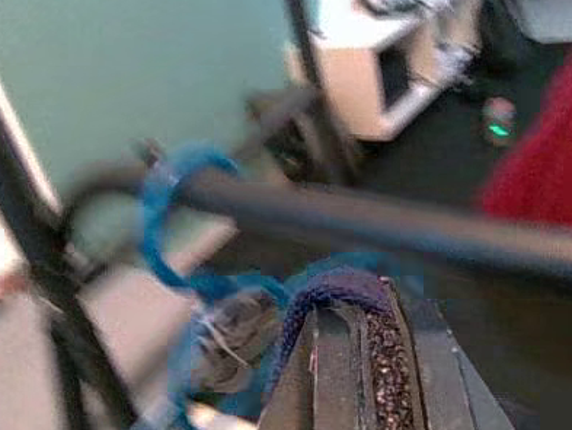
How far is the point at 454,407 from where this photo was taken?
0.074 metres

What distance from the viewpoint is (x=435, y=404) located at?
0.241ft

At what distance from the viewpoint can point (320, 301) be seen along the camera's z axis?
9.0 centimetres

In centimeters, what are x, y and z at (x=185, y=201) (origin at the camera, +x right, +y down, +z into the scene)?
(-3.8, -0.5, 22.7)

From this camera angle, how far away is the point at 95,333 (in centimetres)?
35.4

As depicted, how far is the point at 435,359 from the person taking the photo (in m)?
0.081

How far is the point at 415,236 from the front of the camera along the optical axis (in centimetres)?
17.5

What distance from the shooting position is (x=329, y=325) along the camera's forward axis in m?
0.086

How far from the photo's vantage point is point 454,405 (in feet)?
0.243

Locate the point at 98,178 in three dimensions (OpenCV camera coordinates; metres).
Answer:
(-0.088, -0.017, 0.280)

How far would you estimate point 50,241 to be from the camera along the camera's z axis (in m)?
0.314
